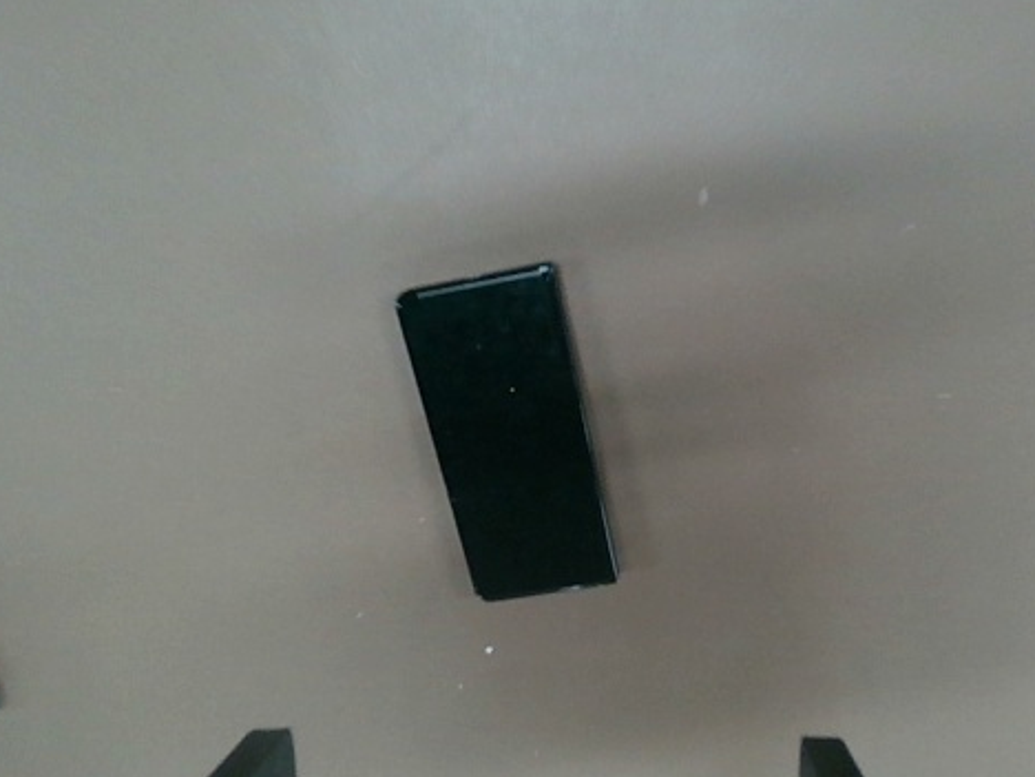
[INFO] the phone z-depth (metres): 0.379
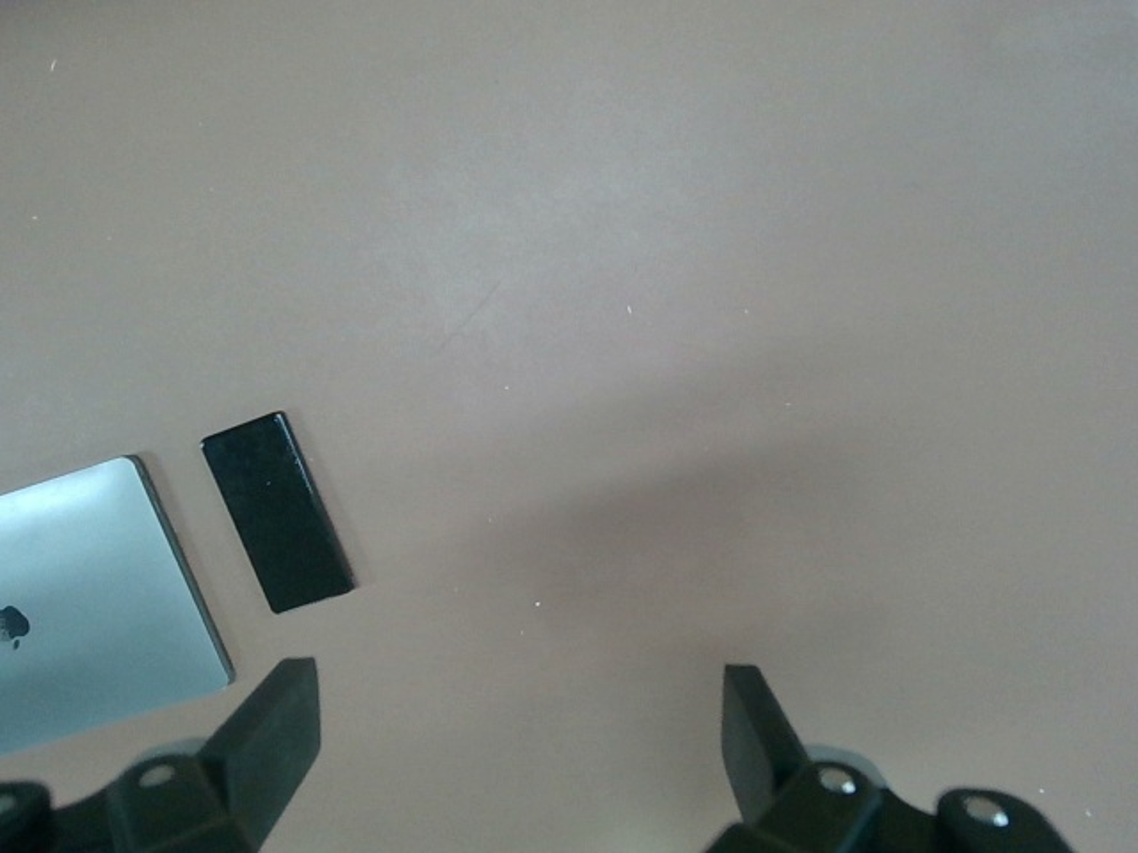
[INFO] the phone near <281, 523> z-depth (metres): 0.562
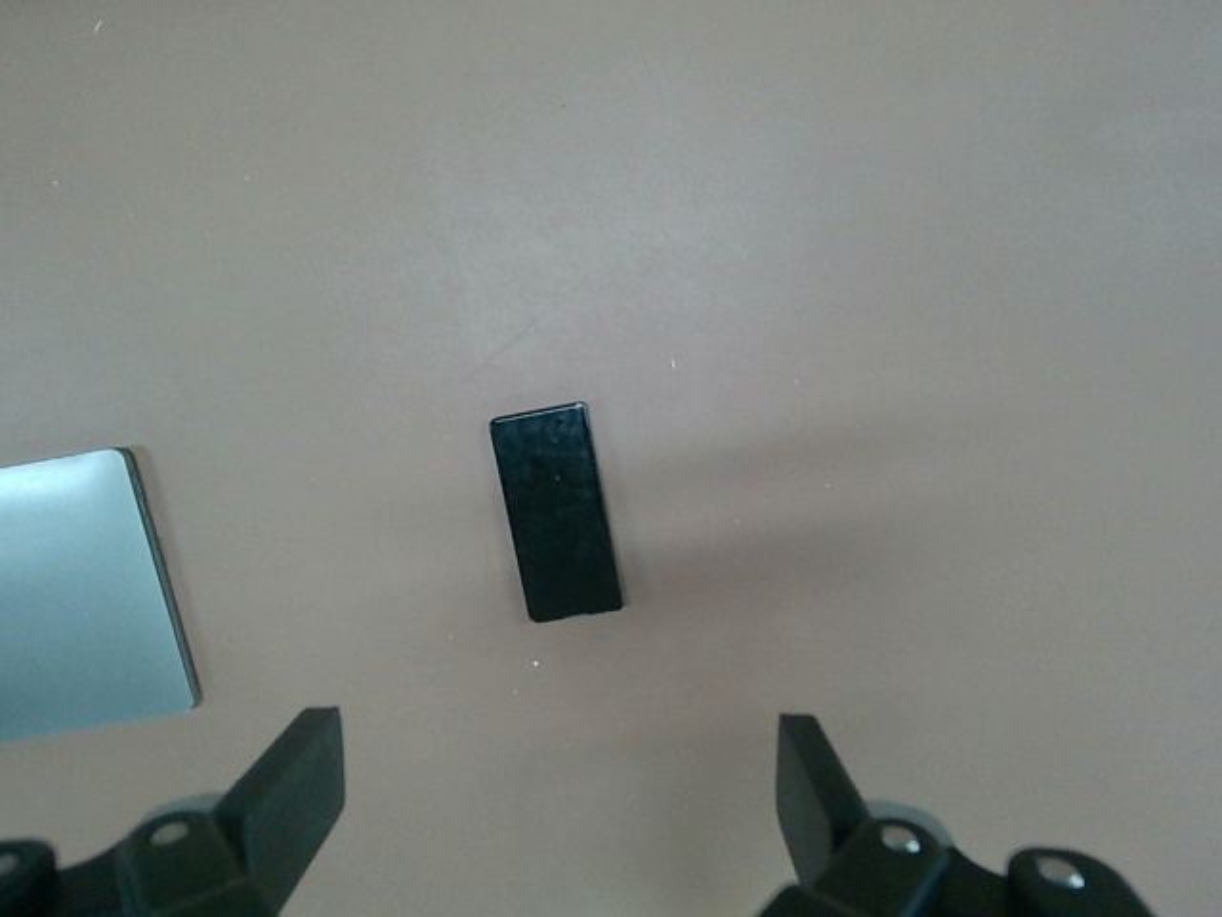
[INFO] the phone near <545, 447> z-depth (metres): 0.546
